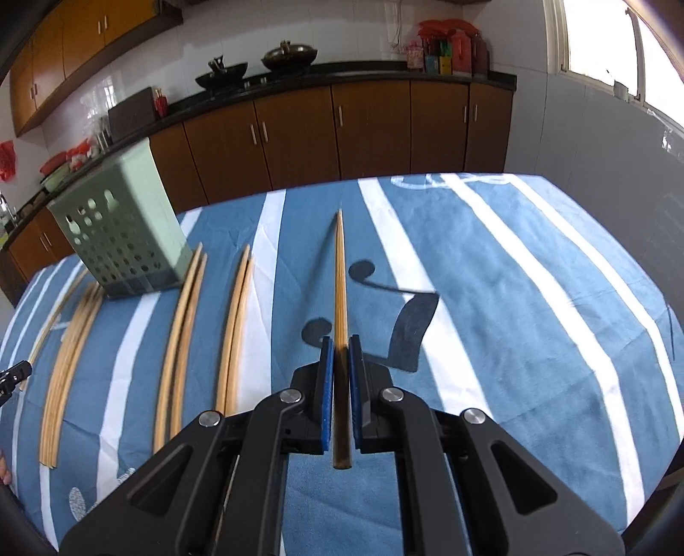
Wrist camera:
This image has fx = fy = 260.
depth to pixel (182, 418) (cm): 13.8
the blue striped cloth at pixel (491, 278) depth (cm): 20.9
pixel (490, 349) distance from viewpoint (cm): 16.0
